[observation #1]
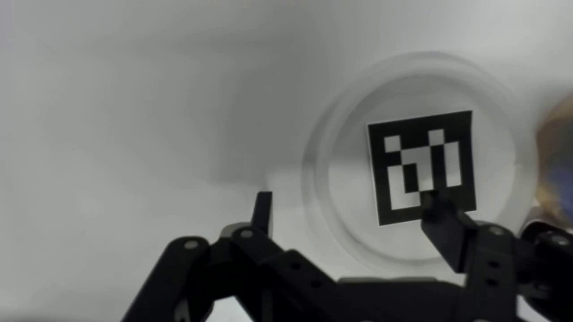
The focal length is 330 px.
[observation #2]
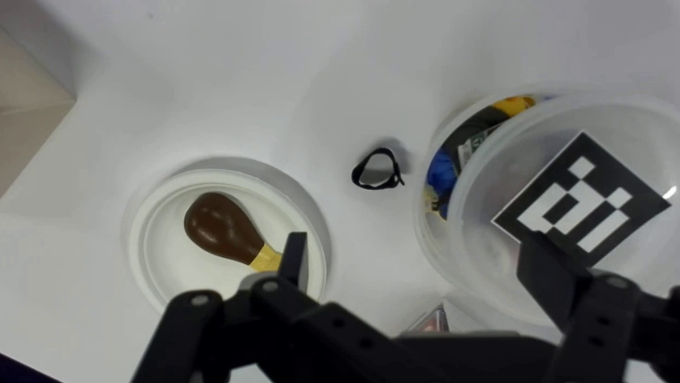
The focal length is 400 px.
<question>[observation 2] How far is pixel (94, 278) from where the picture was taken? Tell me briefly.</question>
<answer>Pixel (94, 278) appears at a camera distance of 33.8 centimeters.</answer>
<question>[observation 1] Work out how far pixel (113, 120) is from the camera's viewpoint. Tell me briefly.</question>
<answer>The image puts pixel (113, 120) at a depth of 16.4 centimeters.</answer>
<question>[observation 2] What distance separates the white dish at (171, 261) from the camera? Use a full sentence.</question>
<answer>The distance from the camera to the white dish at (171, 261) comes out to 31.7 centimeters.</answer>
